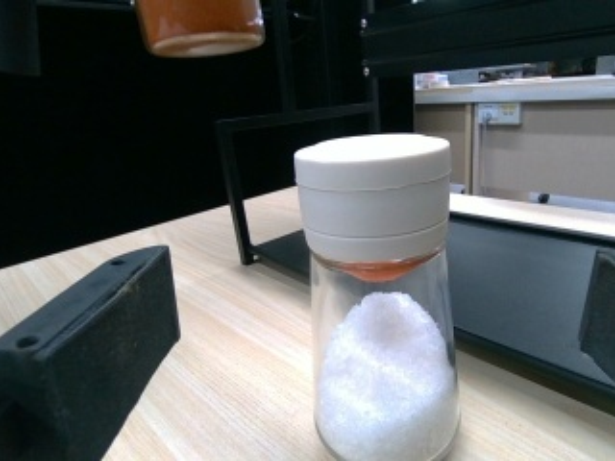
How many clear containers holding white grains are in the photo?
There is one clear container holding white grains.

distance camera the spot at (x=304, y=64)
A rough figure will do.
roughly 1.6 m

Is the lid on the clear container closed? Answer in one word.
Yes

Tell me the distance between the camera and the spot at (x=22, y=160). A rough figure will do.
roughly 1.2 m

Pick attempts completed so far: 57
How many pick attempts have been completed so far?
So far, 57 pick attempts have been completed.

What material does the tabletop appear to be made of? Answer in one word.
Wood

